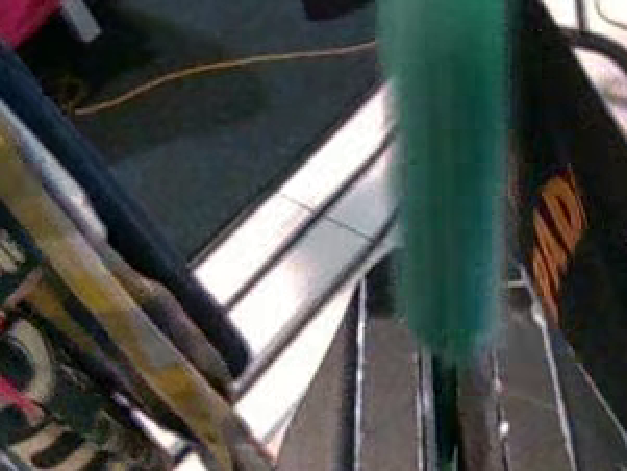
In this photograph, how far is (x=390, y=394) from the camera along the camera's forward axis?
0.259 ft

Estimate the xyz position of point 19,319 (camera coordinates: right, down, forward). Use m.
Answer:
(-0.168, 0.047, 0.506)

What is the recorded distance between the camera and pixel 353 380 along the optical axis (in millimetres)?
81

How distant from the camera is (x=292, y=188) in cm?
136.5

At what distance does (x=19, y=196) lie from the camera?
1.475 feet

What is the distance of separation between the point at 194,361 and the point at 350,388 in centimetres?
48.8

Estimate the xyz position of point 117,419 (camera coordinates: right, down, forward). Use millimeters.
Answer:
(-131, 123, 594)

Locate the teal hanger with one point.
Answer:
(438, 17)

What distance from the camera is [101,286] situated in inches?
19.30

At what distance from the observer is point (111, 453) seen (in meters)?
0.60

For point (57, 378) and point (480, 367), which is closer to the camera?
point (480, 367)

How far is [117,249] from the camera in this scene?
0.52m

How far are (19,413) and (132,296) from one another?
0.10 metres

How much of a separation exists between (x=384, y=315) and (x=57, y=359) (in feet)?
1.59

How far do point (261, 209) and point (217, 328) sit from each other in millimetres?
781

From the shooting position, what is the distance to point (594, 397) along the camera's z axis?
7.9 centimetres
